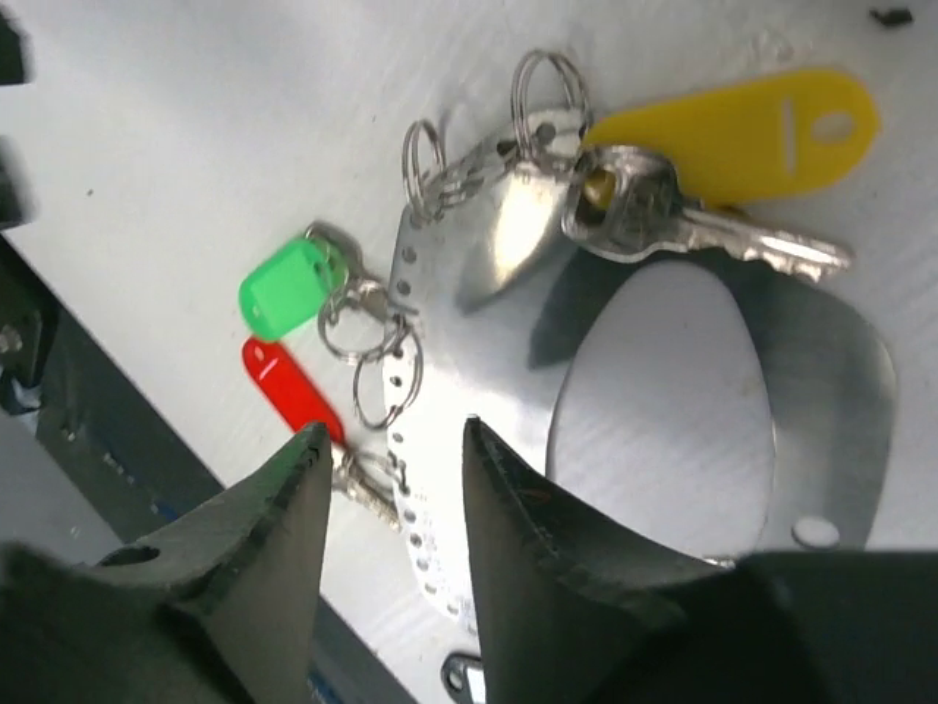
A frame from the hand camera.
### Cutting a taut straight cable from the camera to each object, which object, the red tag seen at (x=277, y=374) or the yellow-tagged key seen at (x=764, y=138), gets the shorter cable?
The yellow-tagged key

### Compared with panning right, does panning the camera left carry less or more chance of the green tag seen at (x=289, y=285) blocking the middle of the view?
More

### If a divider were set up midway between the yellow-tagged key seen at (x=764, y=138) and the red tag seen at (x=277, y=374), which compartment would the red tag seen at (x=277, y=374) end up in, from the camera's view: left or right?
Left

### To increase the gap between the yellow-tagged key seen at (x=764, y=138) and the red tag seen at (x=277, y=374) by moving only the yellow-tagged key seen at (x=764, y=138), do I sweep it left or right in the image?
Right

